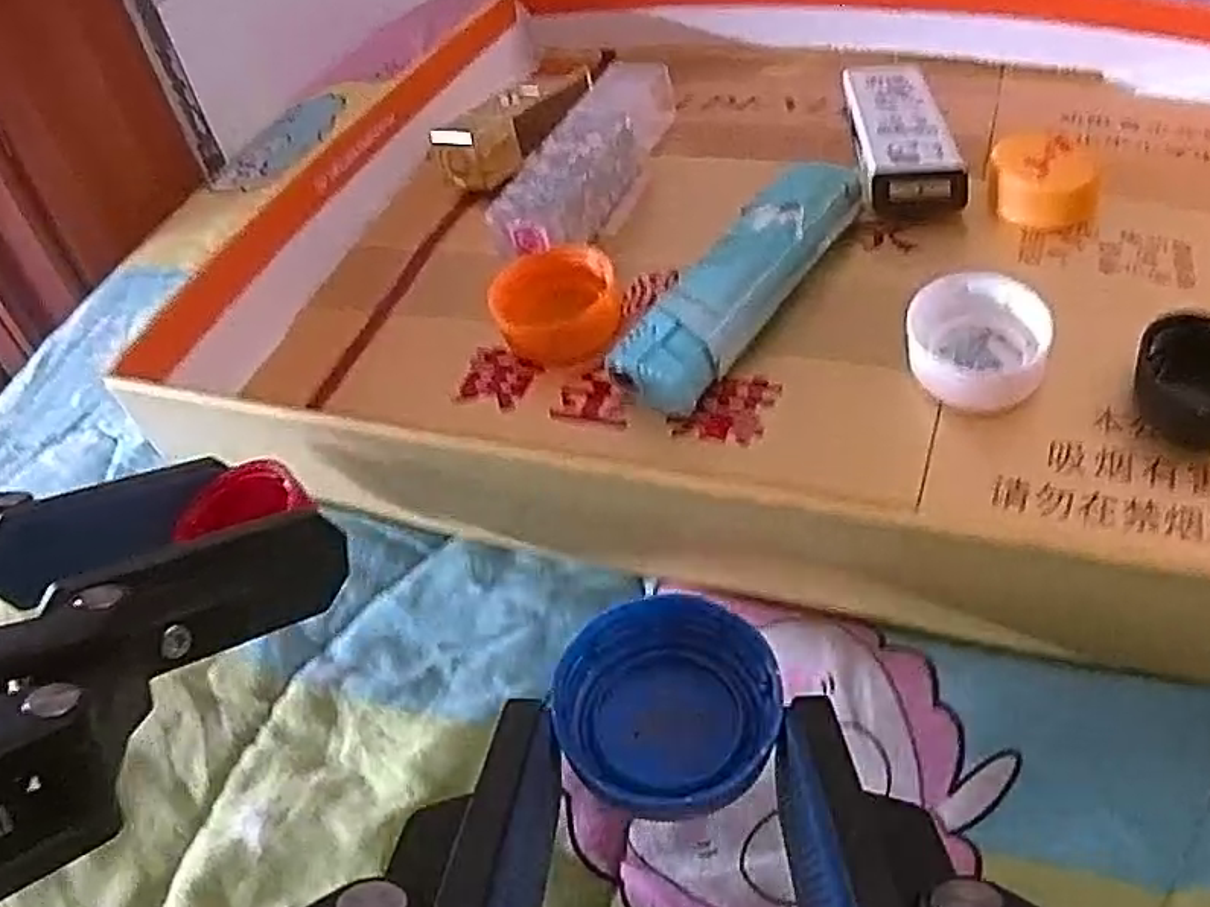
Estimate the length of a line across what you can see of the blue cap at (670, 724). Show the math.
Physical size ≈ 3.1 cm
Endpoints: (648, 595), (687, 819)
Size in the image = √((687 − 648)² + (819 − 595)²) = 227 px
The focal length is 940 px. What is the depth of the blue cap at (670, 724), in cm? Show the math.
Distance from the camera = focal length × physical size / size in the image = 940 × 3.1 / 227 = 12.8 cm
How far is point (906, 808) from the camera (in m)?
0.10
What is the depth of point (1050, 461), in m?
0.17
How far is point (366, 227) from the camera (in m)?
0.27
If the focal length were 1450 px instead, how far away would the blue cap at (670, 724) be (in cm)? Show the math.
Distance from the camera = focal length × physical size / size in the image = 1450 × 3.1 / 227 = 19.8 cm
